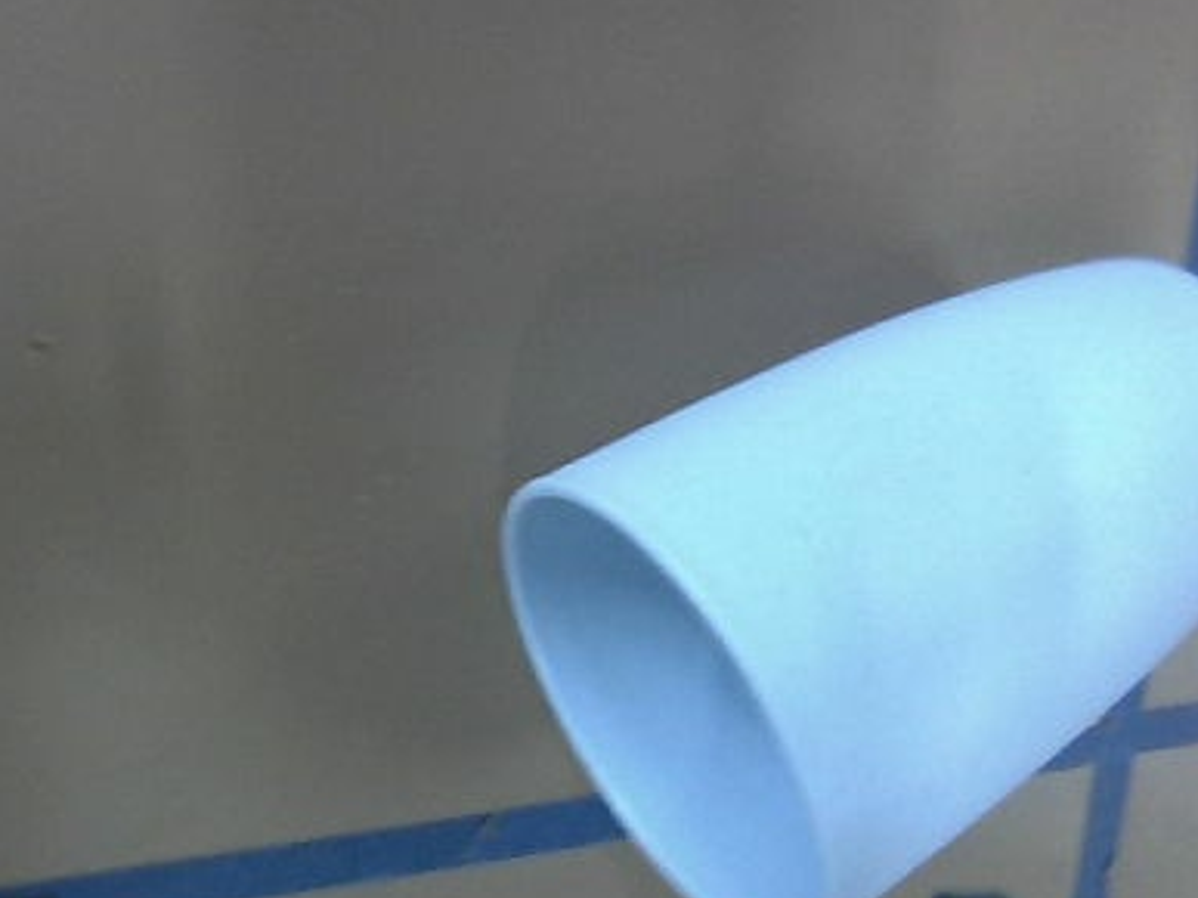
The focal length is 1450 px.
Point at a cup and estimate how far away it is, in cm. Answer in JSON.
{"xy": [828, 608], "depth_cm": 17.8}
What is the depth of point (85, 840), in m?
0.229
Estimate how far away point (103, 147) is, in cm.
20.1
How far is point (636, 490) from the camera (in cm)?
18.7
